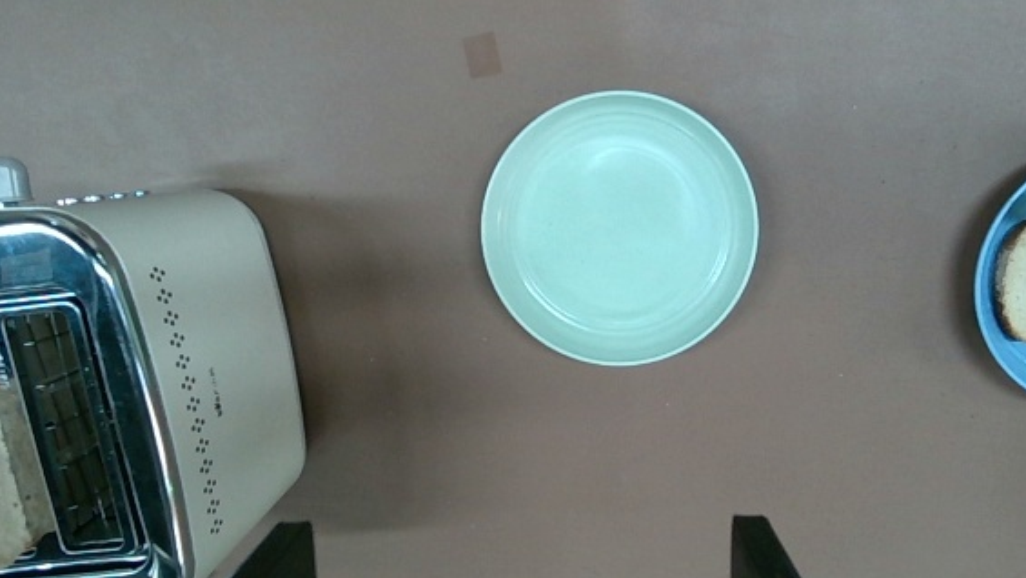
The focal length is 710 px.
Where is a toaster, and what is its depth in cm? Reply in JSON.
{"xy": [137, 331], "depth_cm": 37.7}
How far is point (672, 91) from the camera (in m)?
0.51
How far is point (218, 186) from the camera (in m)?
0.54
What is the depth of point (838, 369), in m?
0.54
